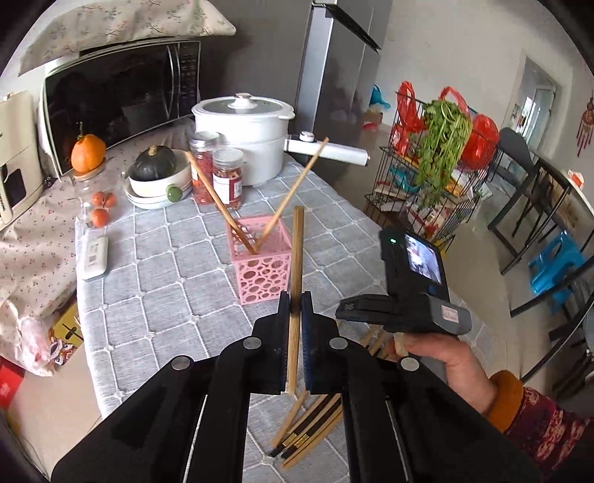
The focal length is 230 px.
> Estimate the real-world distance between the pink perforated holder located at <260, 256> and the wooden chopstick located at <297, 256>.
12.4cm
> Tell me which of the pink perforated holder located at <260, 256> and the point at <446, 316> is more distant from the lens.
the pink perforated holder located at <260, 256>
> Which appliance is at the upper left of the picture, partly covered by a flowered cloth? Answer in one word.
Microwave
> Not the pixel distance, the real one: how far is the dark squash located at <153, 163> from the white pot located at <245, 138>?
19.9cm
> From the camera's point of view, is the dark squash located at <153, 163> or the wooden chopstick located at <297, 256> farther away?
the dark squash
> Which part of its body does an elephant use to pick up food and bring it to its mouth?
An elephant uses its trunk to pick up food.
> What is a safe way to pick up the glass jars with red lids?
Grip the sides firmly but gently.
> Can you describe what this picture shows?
A gripper holds a wooden chopstick over a cloth-covered table with a pink holder, a white pot, jars and squashes, while a person's hand holds a device with a small screen on the right.
